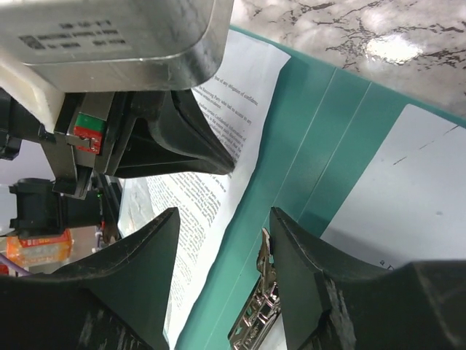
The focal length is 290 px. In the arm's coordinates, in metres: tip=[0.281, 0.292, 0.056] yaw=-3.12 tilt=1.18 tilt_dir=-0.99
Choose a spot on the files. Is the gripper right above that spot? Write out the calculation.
Files: pixel (246, 131)
Going straight down, the gripper lands at: (276, 209)
Error right in the image ≈ -0.025 m
Error up in the image ≈ 0.052 m
Image right, in the arm's axes = (cos(yaw), sin(yaw)) = (cos(-3.12), sin(-3.12)) = (-1.000, -0.022)
Image up, in the arm's axes = (-sin(yaw), cos(yaw)) = (0.022, -1.000)
Move = error right × image right + error up × image up = -0.025 × (-1.000, -0.022) + 0.052 × (0.022, -1.000) = (0.026, -0.051) m
Target = tip + move = (0.281, 0.292) + (0.026, -0.051) = (0.307, 0.241) m
Distance to move = √(0.026² + (-0.051)²) = 0.057 m
Lined up (within 0.02 m)? 0.057 ≥ 0.02, so no
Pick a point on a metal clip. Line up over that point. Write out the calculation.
Metal clip: pixel (257, 313)
Going straight down, the gripper lands at: (276, 209)
Error right in the image ≈ -0.008 m
Error up in the image ≈ -0.063 m
Image right, in the arm's axes = (cos(yaw), sin(yaw)) = (cos(-3.12), sin(-3.12)) = (-1.000, -0.022)
Image up, in the arm's axes = (-sin(yaw), cos(yaw)) = (0.022, -1.000)
Move = error right × image right + error up × image up = -0.008 × (-1.000, -0.022) + (-0.063) × (0.022, -1.000) = (0.007, 0.063) m
Target = tip + move = (0.281, 0.292) + (0.007, 0.063) = (0.288, 0.355) m
Distance to move = √(0.007² + 0.063²) = 0.063 m
Already lined up (within 0.02 m)? 0.063 ≥ 0.02, so no
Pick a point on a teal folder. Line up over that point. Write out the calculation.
Teal folder: pixel (313, 131)
Going straight down, the gripper lands at: (276, 209)
Error right in the image ≈ 0.029 m
Error up in the image ≈ 0.043 m
Image right, in the arm's axes = (cos(yaw), sin(yaw)) = (cos(-3.12), sin(-3.12)) = (-1.000, -0.022)
Image up, in the arm's axes = (-sin(yaw), cos(yaw)) = (0.022, -1.000)
Move = error right × image right + error up × image up = 0.029 × (-1.000, -0.022) + 0.043 × (0.022, -1.000) = (-0.028, -0.044) m
Target = tip + move = (0.281, 0.292) + (-0.028, -0.044) = (0.253, 0.248) m
Distance to move = √((-0.028)² + (-0.044)²) = 0.052 m
Already lined up (within 0.02 m)? 0.052 ≥ 0.02, so no
